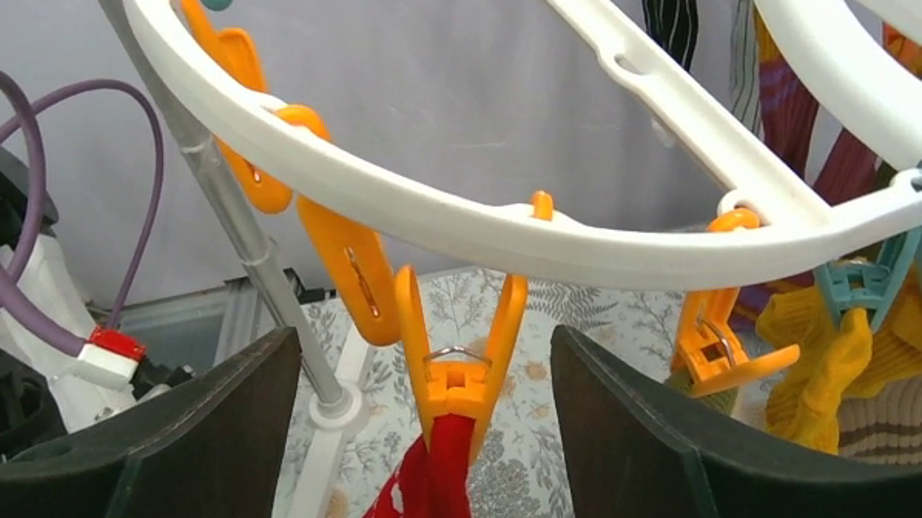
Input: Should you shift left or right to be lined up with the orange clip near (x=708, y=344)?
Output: Going by the photo, right.
